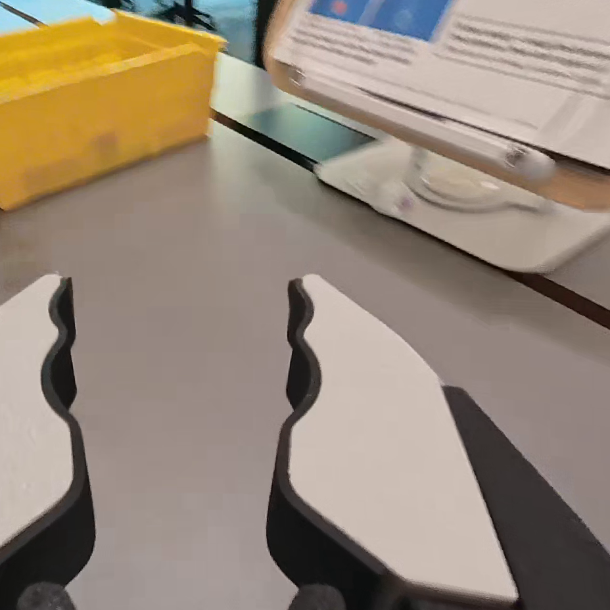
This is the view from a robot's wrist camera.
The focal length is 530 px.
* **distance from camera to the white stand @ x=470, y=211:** 0.51 meters
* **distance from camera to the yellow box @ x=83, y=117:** 0.46 meters
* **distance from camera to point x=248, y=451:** 0.29 meters
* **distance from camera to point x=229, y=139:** 0.61 meters
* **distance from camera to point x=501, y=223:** 0.50 meters
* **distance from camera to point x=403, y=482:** 0.08 meters
